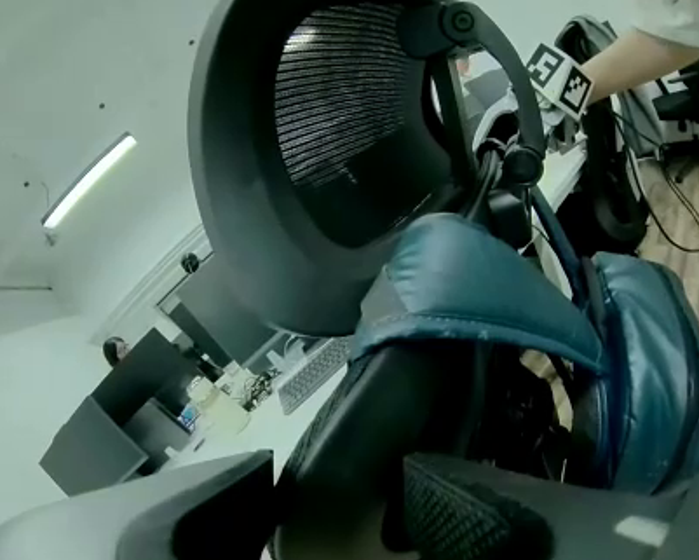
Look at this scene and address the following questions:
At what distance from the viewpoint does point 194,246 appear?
317.3 centimetres

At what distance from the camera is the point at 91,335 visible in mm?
2458

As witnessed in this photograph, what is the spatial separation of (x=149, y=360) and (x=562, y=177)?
1.68 meters

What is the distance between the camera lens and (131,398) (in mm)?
843

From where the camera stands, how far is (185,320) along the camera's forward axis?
1.03 metres

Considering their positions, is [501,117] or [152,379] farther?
[152,379]

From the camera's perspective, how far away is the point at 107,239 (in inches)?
105.93

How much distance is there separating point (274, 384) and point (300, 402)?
24.3 centimetres

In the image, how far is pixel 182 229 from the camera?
310.7 centimetres

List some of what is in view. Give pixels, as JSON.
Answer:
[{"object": "mesh panel", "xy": [342, 98]}]

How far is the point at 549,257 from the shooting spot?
681 millimetres

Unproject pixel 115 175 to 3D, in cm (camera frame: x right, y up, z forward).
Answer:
(-264.5, 134.1, 239.3)

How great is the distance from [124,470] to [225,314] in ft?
2.38

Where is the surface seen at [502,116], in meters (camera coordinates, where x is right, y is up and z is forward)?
(0.232, 0.258, 0.354)

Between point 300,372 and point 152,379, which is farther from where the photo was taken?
point 152,379

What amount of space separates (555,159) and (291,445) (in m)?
1.26

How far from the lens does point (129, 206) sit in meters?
2.73
